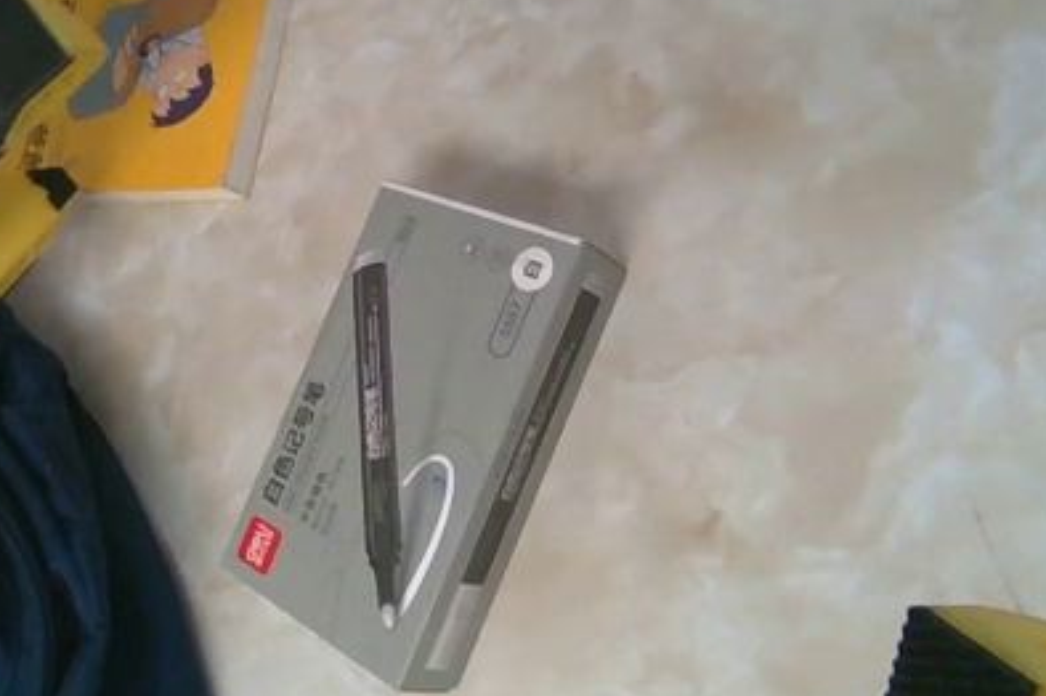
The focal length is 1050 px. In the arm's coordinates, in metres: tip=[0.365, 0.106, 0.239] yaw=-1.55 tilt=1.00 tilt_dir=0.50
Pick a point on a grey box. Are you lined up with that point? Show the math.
Grey box: at (436, 429)
Where the gripper would land if lowered vertically: (900, 677)
Offset right in the image ≈ -0.114 m
Offset up in the image ≈ 0.074 m
Image right, in the arm's axes = (cos(yaw), sin(yaw)) = (cos(-1.55), sin(-1.55)) = (0.021, -1.000)
Image up, in the arm's axes = (-sin(yaw), cos(yaw)) = (1.000, 0.021)
Move = offset right * image right + offset up * image up = -0.114 * (0.021, -1.000) + 0.074 * (1.000, 0.021) = (0.072, 0.116) m
Goal = tip + move = (0.365, 0.106) + (0.072, 0.116) = (0.437, 0.222) m
Distance to move = sqrt(0.072^2 + 0.116^2) = 0.137 m
Lined up (within 0.02 m)? 0.137 >= 0.02, so no
